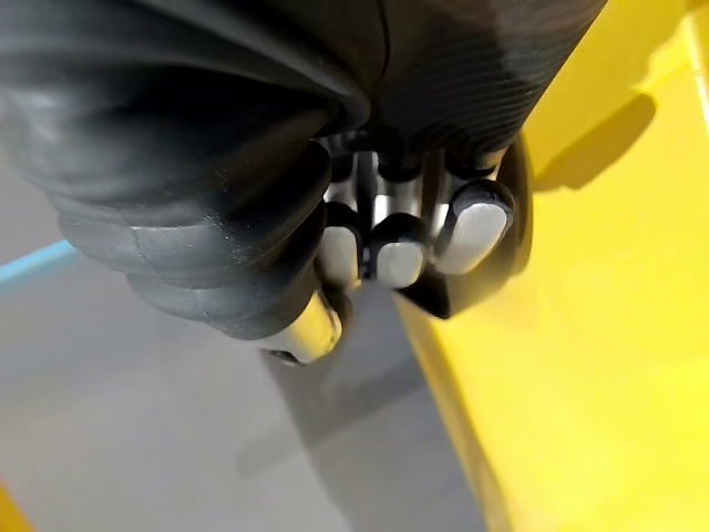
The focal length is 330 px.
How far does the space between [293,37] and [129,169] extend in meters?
0.024

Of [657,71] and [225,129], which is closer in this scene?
[225,129]

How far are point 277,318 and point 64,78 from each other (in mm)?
49

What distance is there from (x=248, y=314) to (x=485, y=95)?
0.066m

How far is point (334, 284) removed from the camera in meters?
0.106

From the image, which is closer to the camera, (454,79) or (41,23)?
(41,23)

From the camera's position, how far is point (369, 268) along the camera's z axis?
112mm

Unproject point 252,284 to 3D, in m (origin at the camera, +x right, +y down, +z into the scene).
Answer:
(-0.016, 0.001, 0.059)

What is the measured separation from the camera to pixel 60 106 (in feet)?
0.108

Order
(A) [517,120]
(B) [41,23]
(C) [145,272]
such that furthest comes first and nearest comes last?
(A) [517,120]
(C) [145,272]
(B) [41,23]

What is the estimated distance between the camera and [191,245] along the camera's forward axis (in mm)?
48

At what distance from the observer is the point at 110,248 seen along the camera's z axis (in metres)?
0.049

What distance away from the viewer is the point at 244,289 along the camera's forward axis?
59 mm

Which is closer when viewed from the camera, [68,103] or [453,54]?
[68,103]

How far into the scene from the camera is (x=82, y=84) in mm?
32

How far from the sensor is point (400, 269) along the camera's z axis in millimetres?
111

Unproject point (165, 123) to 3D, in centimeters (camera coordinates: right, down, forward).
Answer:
(-1.9, -1.7, 3.6)

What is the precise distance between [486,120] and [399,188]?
0.030 m

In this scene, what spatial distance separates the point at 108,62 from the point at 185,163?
11mm

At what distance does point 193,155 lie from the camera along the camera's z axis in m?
0.038

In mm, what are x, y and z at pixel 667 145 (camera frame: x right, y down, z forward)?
(110, -46, 113)

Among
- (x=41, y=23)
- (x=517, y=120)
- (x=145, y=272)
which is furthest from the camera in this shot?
(x=517, y=120)
